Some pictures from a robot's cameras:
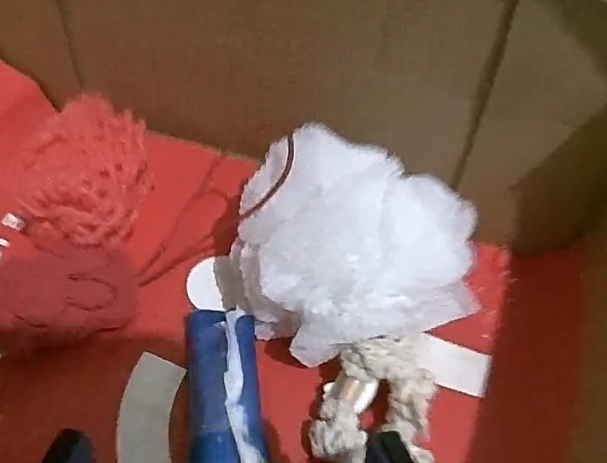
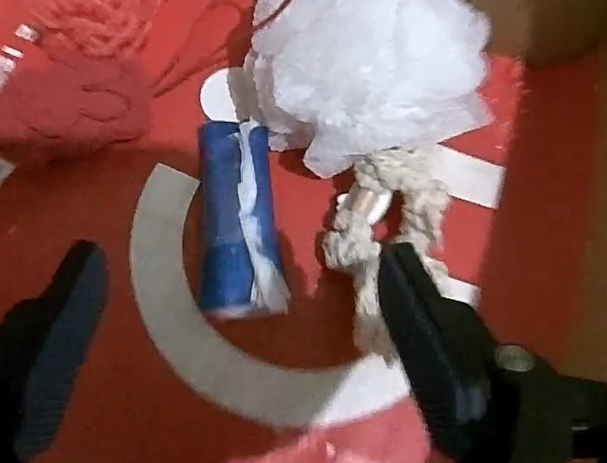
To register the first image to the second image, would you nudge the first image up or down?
Up.
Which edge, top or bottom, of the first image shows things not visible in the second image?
Top.
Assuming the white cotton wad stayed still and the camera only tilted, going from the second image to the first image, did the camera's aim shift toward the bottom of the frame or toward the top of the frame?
Toward the top of the frame.
